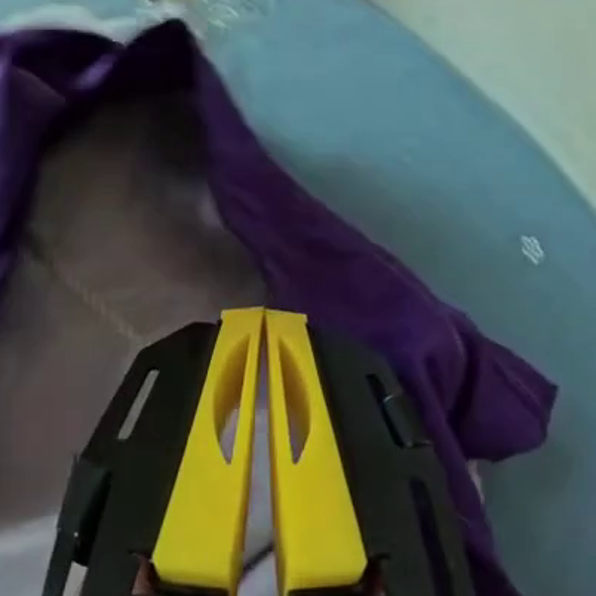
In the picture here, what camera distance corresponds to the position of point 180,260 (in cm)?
30.0

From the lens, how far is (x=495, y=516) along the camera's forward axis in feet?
0.99

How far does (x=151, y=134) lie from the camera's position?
328 mm

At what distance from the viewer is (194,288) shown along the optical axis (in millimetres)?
293

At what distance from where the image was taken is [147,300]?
284mm

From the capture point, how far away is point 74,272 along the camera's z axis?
27.8cm

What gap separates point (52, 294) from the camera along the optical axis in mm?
268

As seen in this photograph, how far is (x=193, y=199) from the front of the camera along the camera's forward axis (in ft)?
1.05

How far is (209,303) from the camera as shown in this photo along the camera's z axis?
0.951ft
